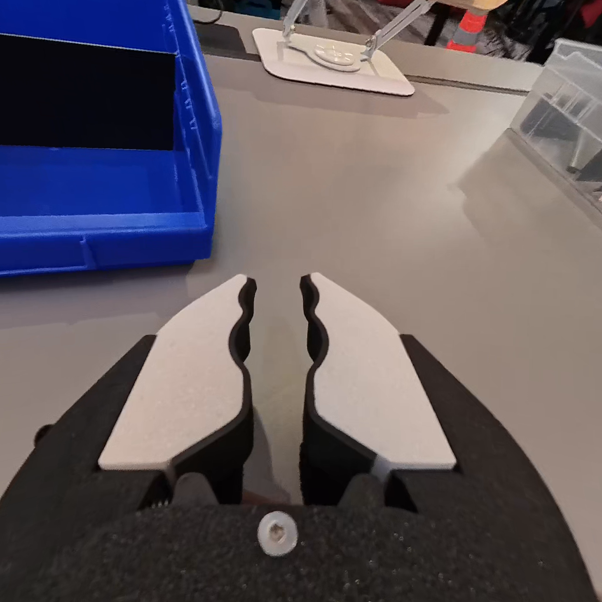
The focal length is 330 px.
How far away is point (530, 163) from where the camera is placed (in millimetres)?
449

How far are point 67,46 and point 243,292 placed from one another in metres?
0.23

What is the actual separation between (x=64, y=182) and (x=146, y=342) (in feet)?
0.73

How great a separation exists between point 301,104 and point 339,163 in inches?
4.71

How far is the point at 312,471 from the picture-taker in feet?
0.55

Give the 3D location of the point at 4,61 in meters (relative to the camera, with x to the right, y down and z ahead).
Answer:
(-0.190, -0.152, 0.201)

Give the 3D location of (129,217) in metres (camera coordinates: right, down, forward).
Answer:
(-0.091, -0.044, 0.169)

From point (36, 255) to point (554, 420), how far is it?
318mm

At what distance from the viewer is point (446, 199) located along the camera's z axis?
35.2 centimetres

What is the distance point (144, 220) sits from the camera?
170mm

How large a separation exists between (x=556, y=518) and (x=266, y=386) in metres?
0.15

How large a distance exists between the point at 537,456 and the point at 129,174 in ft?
1.13

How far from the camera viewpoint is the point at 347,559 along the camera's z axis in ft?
0.15

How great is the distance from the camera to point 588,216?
1.310 ft

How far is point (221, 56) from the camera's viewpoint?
43.4 centimetres

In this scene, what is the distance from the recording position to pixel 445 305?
0.856 feet

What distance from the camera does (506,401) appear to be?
8.76 inches

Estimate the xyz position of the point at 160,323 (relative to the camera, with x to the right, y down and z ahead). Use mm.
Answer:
(-86, 13, 195)
